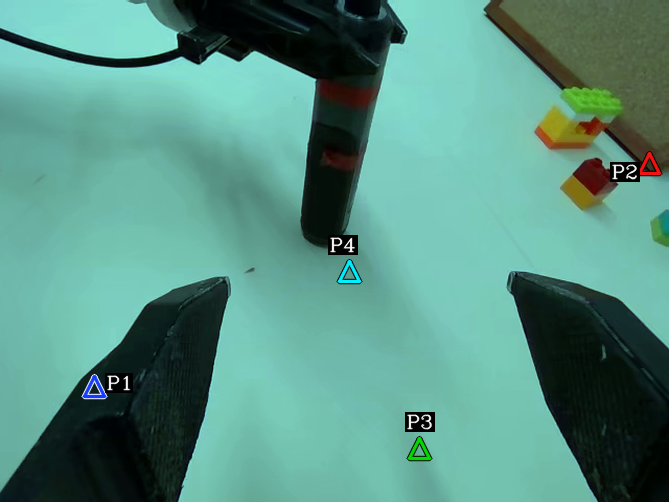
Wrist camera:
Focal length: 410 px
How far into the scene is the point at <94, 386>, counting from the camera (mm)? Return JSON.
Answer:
{"answer_mm": 60}
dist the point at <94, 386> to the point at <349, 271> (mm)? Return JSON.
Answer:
{"answer_mm": 225}
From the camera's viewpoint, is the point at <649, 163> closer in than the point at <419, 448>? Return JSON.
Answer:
{"answer": false}
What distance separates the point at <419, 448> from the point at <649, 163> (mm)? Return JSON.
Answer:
{"answer_mm": 504}
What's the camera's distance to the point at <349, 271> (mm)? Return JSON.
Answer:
{"answer_mm": 280}
